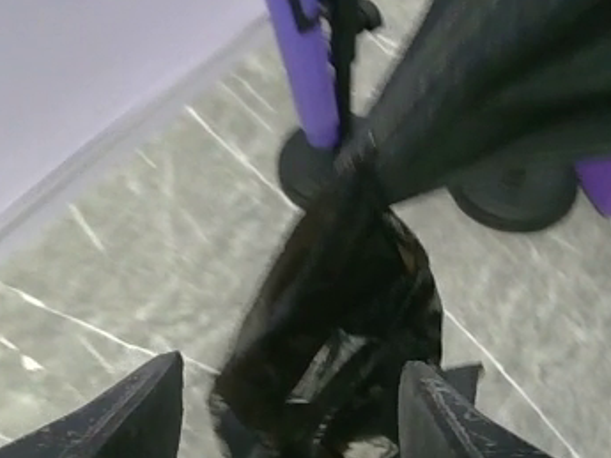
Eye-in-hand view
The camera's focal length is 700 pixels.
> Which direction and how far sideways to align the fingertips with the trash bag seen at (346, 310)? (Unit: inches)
right by 0.5 inches
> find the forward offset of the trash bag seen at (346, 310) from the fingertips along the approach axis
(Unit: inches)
0.9 inches
